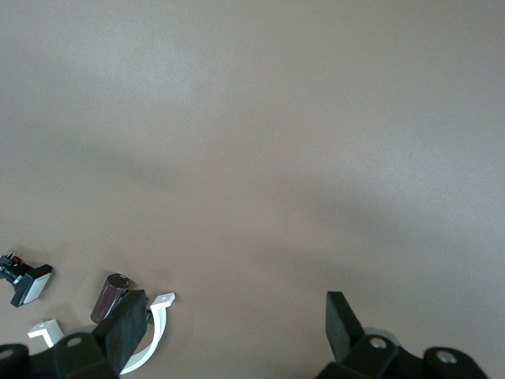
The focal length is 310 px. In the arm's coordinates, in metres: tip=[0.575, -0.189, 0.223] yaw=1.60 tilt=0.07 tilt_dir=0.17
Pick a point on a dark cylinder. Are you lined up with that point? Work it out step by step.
Dark cylinder: pixel (109, 297)
Going straight down, the gripper lands at: (245, 212)
Error right in the picture ≈ -0.176 m
Error up in the picture ≈ -0.104 m
Picture right, in the arm's axes = (cos(yaw), sin(yaw)) = (cos(1.60), sin(1.60)) = (-0.029, 1.000)
Picture up, in the arm's axes = (-sin(yaw), cos(yaw)) = (-1.000, -0.029)
Move = error right × picture right + error up × picture up = -0.176 × (-0.029, 1.000) + (-0.104) × (-1.000, -0.029) = (0.109, -0.173) m
New position = tip + move = (0.575, -0.189) + (0.109, -0.173) = (0.684, -0.362) m
Length of the move = √(0.109² + (-0.173)²) = 0.204 m
Lined up (within 0.02 m)? 0.204 ≥ 0.02, so no
